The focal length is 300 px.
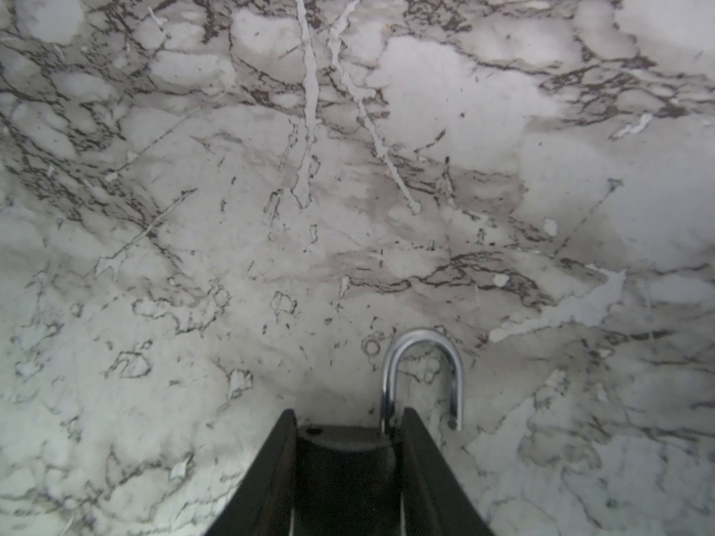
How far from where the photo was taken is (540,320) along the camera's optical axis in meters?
0.100

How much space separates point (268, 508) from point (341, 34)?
136 mm

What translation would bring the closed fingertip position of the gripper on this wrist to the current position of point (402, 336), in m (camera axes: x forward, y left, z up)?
(0.005, -0.018, 0.026)

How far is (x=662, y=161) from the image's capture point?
0.332ft

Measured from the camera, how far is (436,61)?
0.106 meters

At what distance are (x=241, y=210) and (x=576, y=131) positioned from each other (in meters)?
0.119

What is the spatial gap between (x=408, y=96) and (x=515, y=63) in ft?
0.129

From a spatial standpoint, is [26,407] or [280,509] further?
[26,407]

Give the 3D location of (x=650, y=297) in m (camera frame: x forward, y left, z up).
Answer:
(0.099, -0.095, -0.009)

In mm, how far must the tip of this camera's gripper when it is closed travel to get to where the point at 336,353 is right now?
22

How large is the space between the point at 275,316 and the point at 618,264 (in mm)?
115

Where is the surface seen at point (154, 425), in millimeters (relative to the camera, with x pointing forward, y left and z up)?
(103, 69, -50)

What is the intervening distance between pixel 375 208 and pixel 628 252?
3.32 inches

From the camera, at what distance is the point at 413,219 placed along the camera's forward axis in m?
0.103

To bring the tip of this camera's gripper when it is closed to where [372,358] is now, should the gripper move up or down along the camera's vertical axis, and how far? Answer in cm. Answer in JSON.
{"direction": "up", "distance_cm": 1.9}

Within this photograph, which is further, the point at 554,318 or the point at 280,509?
the point at 554,318

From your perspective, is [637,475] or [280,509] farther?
[637,475]

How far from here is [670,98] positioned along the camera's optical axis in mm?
102

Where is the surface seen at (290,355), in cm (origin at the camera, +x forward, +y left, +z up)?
(10.2, 2.3, -2.8)

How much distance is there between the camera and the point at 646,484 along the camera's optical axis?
0.315 feet

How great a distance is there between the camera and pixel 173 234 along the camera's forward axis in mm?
106

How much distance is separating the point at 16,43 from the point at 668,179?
24.6 centimetres

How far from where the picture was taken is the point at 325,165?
4.15 inches

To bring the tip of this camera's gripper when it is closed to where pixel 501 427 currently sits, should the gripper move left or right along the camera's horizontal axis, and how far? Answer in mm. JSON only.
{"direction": "right", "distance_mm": 49}

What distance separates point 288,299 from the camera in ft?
0.339
